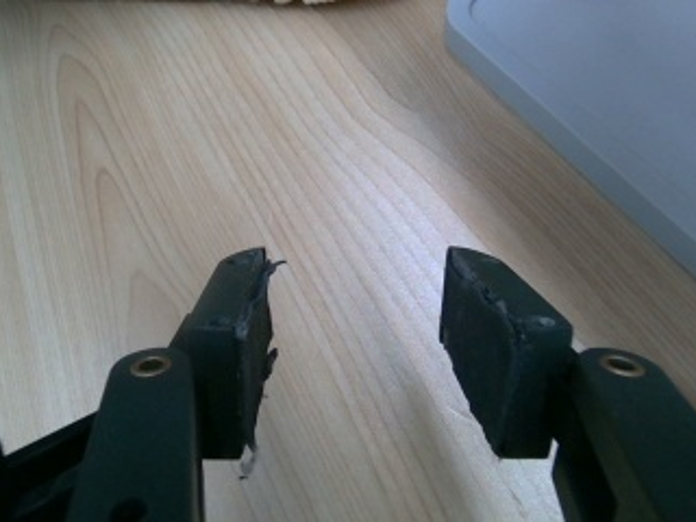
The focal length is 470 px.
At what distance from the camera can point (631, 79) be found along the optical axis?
181mm

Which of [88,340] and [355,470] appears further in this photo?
[88,340]

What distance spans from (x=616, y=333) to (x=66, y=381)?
0.19 metres

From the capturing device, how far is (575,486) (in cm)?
6.8

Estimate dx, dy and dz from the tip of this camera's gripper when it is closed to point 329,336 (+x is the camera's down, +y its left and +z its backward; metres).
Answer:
(0.019, 0.008, -0.049)

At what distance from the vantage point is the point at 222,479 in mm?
147

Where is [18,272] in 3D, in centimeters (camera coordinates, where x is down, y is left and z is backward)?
(0.5, 13.9, -18.9)

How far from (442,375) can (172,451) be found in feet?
0.37

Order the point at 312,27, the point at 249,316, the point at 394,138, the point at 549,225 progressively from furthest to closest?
the point at 312,27 > the point at 394,138 > the point at 549,225 > the point at 249,316

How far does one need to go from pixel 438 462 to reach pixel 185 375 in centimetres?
10.1

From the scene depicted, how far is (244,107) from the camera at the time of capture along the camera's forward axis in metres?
0.21

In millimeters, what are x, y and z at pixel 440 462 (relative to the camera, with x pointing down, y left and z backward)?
(60, -27, -142)

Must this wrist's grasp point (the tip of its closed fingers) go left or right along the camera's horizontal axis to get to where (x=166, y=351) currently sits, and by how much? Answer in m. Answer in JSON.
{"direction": "left", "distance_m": 0.030}

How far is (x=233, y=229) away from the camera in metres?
0.18

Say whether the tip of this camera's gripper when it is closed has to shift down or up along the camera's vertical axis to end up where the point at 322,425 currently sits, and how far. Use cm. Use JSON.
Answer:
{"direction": "down", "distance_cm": 4.6}

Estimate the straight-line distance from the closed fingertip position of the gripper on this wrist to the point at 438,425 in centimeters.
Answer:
6.1

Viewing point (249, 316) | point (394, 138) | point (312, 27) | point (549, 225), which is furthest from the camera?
point (312, 27)

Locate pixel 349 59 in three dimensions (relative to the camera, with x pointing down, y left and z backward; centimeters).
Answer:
(-9.1, 0.0, -21.4)

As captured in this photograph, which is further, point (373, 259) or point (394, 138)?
point (394, 138)

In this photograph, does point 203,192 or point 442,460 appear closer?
point 442,460

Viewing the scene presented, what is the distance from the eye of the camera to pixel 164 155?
8.07 inches

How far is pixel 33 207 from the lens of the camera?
0.20m

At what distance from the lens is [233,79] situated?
21.9cm

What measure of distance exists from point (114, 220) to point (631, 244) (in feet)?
0.64

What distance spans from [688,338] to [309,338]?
117mm

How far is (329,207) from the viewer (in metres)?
0.18

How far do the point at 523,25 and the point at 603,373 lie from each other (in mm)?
176
